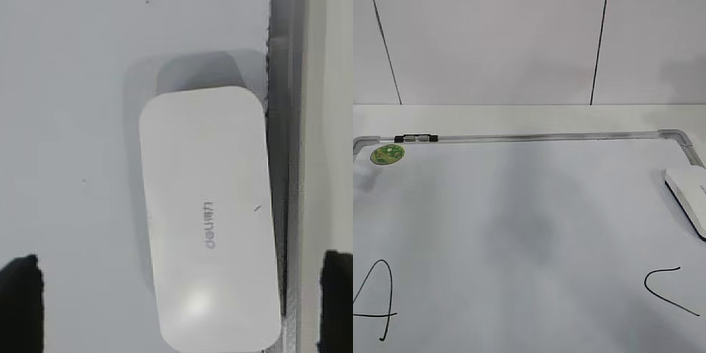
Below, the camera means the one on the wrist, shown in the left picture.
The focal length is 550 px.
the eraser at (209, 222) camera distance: 25.6cm.
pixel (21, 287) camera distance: 10.5cm.
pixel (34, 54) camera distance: 28.9cm.
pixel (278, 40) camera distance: 26.8cm.
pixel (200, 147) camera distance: 25.4cm.
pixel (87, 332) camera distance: 30.1cm.
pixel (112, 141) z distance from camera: 28.8cm.
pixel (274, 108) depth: 27.4cm.
